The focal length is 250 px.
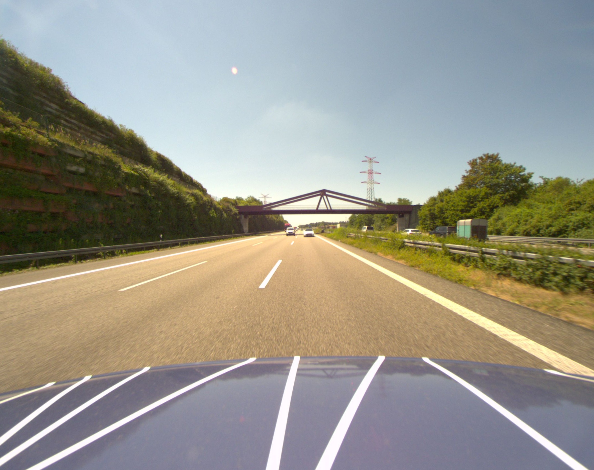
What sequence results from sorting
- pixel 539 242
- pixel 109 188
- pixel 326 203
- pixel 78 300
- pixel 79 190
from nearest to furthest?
pixel 78 300, pixel 79 190, pixel 109 188, pixel 539 242, pixel 326 203

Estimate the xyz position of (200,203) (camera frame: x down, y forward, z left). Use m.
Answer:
(-4.80, 38.56, 14.91)

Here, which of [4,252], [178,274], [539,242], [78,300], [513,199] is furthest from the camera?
[513,199]

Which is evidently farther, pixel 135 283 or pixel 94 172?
pixel 94 172

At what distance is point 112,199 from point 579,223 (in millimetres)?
43706

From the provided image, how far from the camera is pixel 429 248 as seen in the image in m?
10.6

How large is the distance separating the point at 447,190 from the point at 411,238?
155 feet

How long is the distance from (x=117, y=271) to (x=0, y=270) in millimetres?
5972

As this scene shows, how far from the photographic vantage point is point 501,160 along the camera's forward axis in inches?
1767

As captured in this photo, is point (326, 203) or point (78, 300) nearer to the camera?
point (78, 300)

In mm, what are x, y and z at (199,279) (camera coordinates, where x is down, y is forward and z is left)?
(1527, 8573, 3335)

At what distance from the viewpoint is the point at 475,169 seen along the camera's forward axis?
47.0m

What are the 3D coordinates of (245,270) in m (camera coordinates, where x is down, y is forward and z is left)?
(1.43, 10.16, 2.10)

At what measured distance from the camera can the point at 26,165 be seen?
1456cm

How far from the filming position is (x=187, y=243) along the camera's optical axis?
98.9 ft

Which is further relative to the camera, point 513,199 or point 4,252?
point 513,199

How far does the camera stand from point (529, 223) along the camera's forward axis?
97.2 feet

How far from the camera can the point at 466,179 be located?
47079mm

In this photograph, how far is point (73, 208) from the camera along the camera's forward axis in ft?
55.8

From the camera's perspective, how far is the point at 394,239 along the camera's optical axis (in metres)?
14.7

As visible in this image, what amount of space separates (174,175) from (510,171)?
56166mm

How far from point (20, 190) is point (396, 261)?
20.3m

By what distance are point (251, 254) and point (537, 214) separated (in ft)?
113
